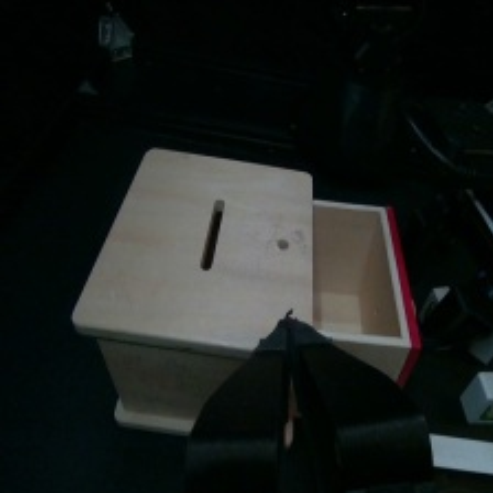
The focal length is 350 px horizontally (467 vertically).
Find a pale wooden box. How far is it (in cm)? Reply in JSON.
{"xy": [168, 329], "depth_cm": 20.8}
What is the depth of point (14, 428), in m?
0.271
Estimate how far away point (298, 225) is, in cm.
26.9
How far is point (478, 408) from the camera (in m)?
0.304
